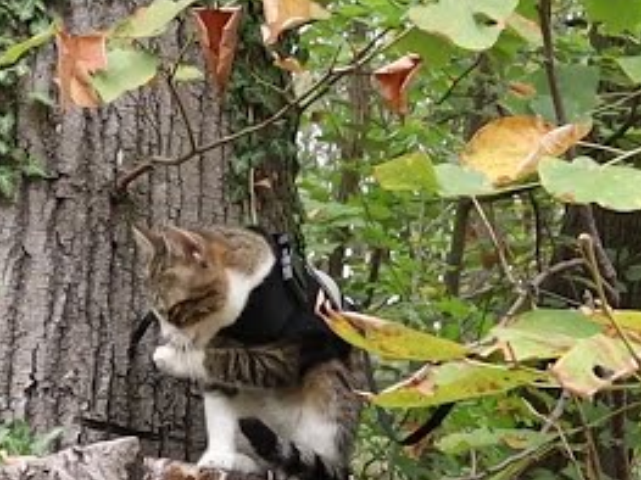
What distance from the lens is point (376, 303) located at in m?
5.69

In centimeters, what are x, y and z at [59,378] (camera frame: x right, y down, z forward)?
(-56, 30, 289)

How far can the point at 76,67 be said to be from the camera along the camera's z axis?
2.37 meters

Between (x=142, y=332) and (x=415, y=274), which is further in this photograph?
(x=415, y=274)

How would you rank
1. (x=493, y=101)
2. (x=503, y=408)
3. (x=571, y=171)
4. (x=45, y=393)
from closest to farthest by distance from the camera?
(x=571, y=171)
(x=45, y=393)
(x=503, y=408)
(x=493, y=101)

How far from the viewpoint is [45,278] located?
9.51 feet

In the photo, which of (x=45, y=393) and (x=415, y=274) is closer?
(x=45, y=393)

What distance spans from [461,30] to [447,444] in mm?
1405

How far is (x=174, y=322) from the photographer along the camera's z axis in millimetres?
2973

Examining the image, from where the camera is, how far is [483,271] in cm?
602

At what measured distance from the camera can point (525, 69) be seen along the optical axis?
4.64m

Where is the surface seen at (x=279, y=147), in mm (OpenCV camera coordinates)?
(-103, -230, 3378)

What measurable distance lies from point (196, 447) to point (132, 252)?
1.59 ft

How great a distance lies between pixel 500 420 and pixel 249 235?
5.93 feet

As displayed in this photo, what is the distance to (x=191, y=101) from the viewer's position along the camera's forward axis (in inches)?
125

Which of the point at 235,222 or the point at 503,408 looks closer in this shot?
the point at 235,222

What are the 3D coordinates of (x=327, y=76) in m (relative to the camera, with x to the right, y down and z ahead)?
(0.01, -0.32, 2.71)

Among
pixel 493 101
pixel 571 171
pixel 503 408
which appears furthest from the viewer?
pixel 493 101

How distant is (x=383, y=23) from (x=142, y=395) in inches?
70.6

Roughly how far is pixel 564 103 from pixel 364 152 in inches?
135

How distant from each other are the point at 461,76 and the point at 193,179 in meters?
1.62

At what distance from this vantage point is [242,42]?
326cm

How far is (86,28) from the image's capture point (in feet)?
9.87
